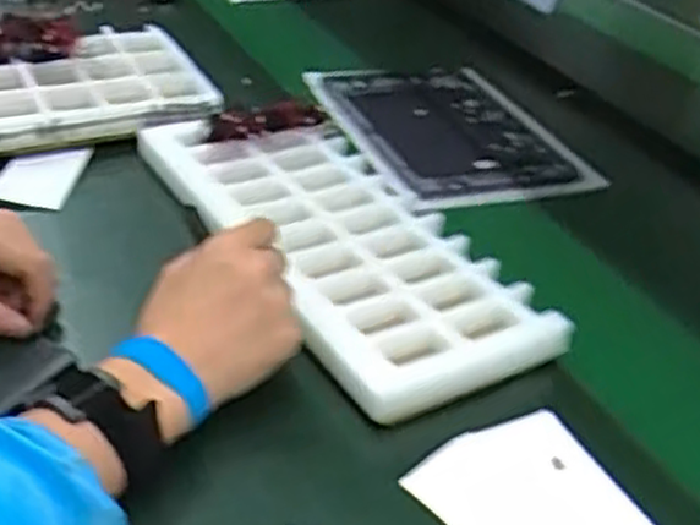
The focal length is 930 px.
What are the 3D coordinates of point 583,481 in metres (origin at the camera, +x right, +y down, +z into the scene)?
(0.132, 0.124, 0.526)

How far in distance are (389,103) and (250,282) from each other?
47.9 centimetres

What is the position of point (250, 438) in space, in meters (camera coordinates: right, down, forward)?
(-0.056, 0.100, 0.527)

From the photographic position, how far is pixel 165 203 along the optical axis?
73.7cm

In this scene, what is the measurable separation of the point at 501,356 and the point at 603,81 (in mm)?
1340

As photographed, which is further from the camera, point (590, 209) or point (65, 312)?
point (590, 209)

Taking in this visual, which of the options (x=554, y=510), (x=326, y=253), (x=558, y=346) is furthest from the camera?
(x=326, y=253)

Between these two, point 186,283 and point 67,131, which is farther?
point 67,131

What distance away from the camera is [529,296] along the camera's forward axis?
0.633 metres

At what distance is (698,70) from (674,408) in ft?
4.436

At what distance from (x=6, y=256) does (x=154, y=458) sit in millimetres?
171

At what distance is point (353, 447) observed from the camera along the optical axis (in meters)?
0.544

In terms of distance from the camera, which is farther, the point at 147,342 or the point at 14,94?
the point at 14,94

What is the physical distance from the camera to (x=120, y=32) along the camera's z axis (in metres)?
0.939

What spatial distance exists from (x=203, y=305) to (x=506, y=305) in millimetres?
212

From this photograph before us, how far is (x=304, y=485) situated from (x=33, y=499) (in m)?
0.154

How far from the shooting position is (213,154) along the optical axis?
769 millimetres

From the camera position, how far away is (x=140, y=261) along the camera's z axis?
69.3 cm

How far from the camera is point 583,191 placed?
0.850m

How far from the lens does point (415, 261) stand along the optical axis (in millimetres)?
653

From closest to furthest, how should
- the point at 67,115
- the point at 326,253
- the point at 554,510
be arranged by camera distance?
1. the point at 554,510
2. the point at 326,253
3. the point at 67,115

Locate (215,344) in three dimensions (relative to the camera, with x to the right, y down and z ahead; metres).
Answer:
(-0.075, 0.046, 0.520)

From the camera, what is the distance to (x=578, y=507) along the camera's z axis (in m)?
0.507
